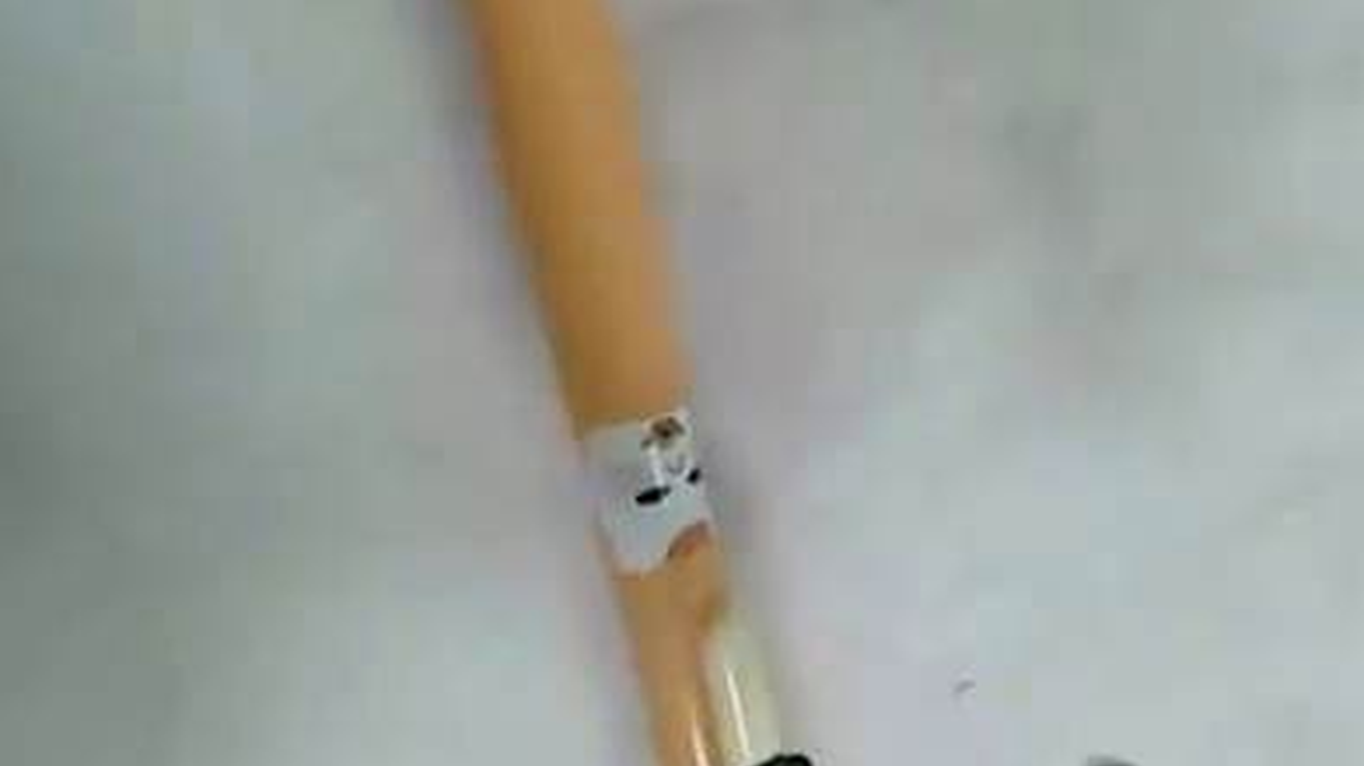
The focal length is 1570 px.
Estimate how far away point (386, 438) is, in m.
0.144
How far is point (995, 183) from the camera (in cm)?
14.3
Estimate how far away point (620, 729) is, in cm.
15.6
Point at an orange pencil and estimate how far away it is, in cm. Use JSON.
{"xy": [568, 173], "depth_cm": 13.7}
